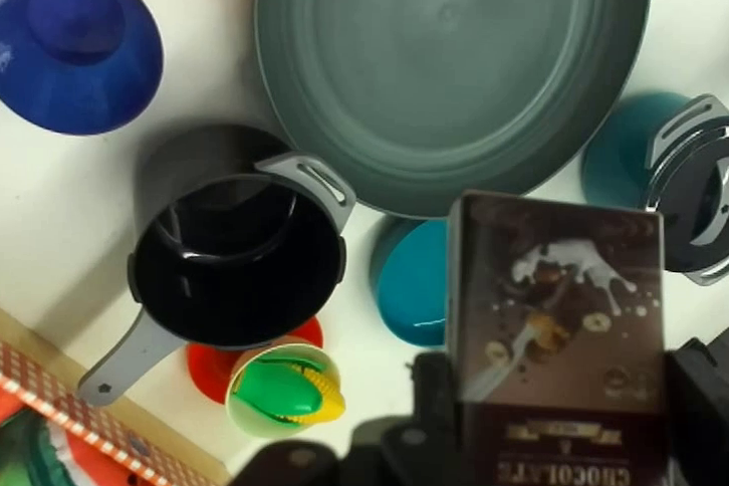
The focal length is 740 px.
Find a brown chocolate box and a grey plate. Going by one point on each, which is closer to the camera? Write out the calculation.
Brown chocolate box: at (557, 268), depth ≈ 15.5 cm
Grey plate: at (446, 45), depth ≈ 47.4 cm
Comparison: 15.5 < 47.4
Answer: brown chocolate box
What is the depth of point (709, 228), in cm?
50.7
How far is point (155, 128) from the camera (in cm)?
43.5
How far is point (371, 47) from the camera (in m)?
0.46
